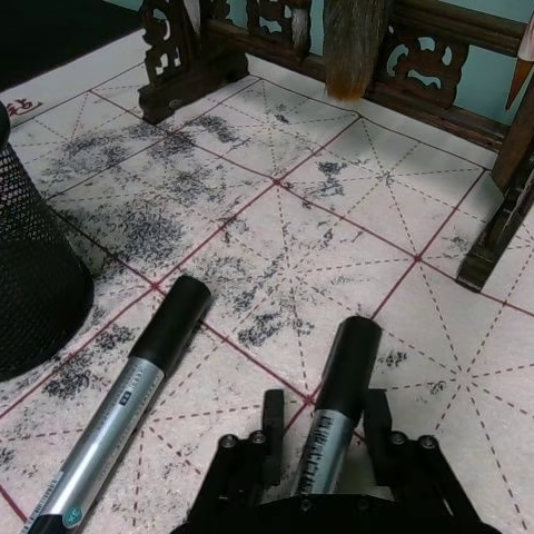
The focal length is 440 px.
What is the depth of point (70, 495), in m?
0.151
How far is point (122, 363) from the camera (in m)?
0.199
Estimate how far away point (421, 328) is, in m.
0.211
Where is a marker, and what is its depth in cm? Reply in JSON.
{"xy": [66, 503], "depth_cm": 14.9}
